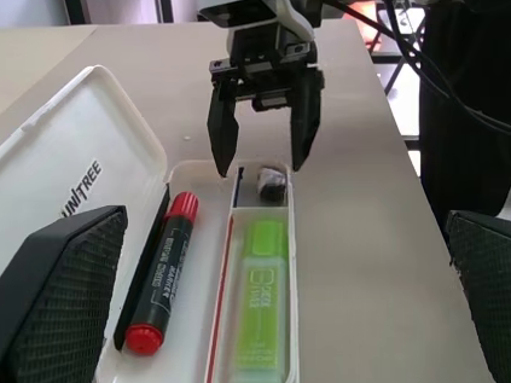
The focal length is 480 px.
[request] If the picture were reflected across its vertical centre line, is the light green marker seen at (261, 302) then to the left or right of the red marker seen at (162, 270)?
[reply] Left.
[request] If this photo were flipped left to right, would the red marker seen at (162, 270) appear to the left or right of the light green marker seen at (261, 302)?
[reply] Right.
